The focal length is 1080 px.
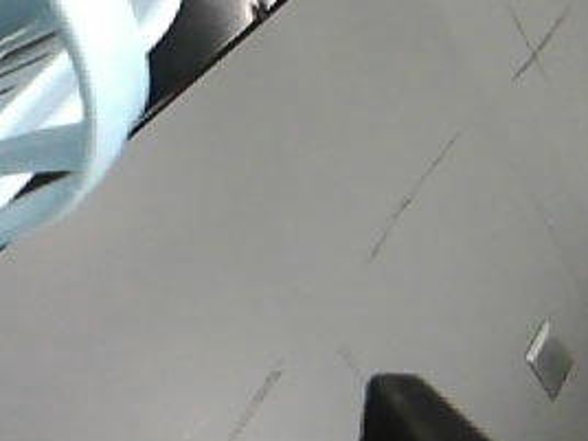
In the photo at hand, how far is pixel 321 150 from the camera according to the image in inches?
74.56

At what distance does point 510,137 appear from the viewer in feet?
7.69

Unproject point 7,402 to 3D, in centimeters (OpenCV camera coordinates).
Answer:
(-36.3, 23.2, 135.0)

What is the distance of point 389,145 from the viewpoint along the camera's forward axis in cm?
203.6

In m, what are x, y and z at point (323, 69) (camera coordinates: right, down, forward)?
(0.052, -0.272, 1.945)

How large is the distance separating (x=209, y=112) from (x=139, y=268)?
12.05 inches

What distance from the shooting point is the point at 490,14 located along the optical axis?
239.0 centimetres

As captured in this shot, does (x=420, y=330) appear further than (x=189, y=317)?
Yes

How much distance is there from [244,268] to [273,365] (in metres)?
0.16

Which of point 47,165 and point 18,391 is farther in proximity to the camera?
point 18,391

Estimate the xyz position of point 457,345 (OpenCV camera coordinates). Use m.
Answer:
(0.298, 0.230, 2.061)

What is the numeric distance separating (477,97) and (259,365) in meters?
0.88

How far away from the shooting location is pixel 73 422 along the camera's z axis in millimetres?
1414

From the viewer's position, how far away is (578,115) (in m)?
2.57

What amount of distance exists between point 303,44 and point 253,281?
466 millimetres

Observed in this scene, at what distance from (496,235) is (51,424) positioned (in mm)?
1129

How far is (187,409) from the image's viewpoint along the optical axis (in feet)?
5.12

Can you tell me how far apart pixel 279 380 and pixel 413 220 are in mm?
485

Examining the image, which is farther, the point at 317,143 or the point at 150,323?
the point at 317,143

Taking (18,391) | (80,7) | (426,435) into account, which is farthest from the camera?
(18,391)

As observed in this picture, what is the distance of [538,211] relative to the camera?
2361 millimetres

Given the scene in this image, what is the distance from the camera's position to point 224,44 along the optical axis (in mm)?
537

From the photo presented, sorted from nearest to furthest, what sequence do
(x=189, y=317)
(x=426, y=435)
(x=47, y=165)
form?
(x=426, y=435) → (x=47, y=165) → (x=189, y=317)
